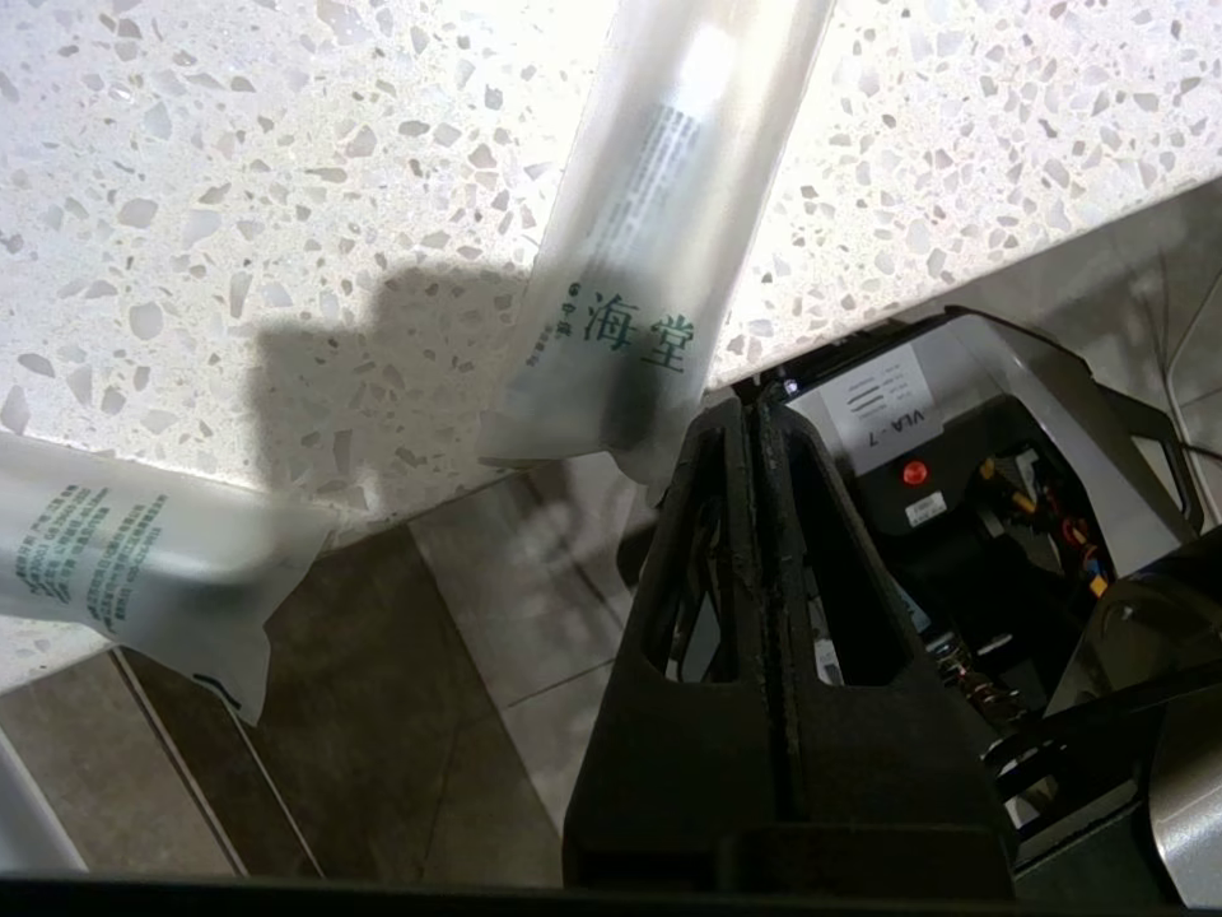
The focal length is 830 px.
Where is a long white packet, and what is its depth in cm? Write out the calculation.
Position in the image: (705, 61)
Edge pixels: (559, 197), (742, 258)
Size in the image = √((742 − 559)² + (258 − 197)²) = 193 px
Physical size ≈ 3.4 cm
Depth = focal length × physical size / size in the image = 830 × 3.4 / 193 = 14.6 cm
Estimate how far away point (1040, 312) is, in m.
1.056
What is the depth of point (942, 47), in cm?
15.4
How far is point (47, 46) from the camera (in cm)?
13.3
